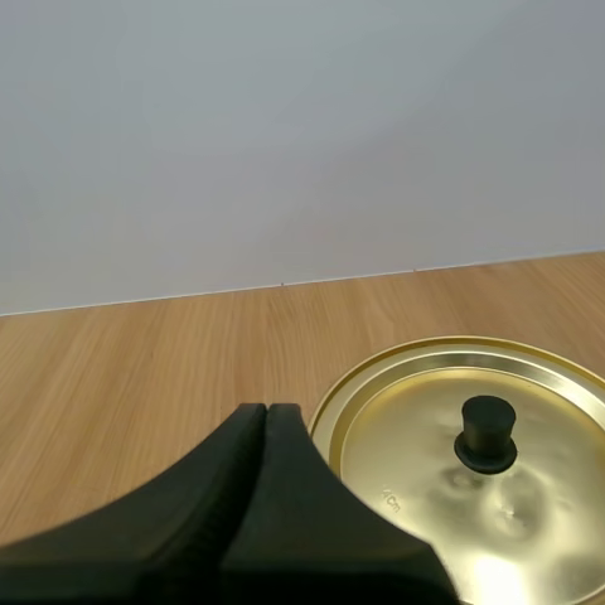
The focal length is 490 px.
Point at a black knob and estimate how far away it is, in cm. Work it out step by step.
Pixel: (484, 446)
Edge pixels: (485, 396), (485, 473)
Apparent span = 473 - 396 = 77 px
True span: about 3.4 cm
Distance from the camera = focal length * true span / apparent span = 490 * 3.4 / 77 = 21.6 cm
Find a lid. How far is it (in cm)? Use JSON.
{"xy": [548, 494], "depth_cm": 21.0}
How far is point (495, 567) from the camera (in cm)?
19.1
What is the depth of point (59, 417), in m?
0.37
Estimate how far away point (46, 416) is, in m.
0.37
